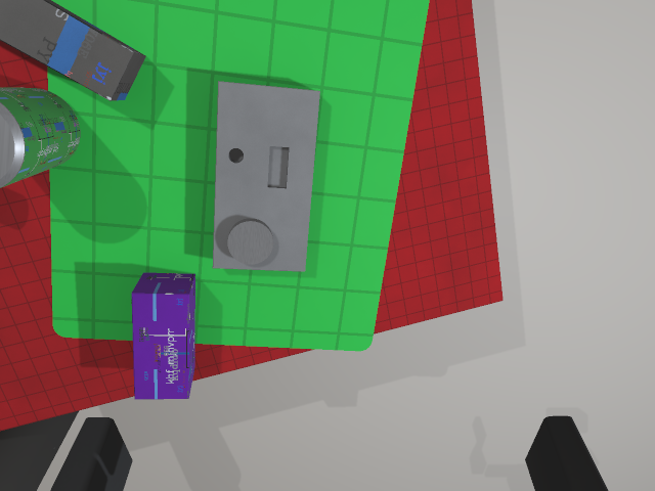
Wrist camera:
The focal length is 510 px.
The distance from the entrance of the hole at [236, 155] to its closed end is 15 mm.
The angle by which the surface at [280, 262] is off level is 0°.
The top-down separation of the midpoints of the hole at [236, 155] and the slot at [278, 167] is 37 mm.
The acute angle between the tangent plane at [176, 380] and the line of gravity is 90°.
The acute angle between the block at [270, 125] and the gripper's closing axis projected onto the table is 85°.
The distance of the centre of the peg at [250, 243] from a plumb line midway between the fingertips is 49 mm.
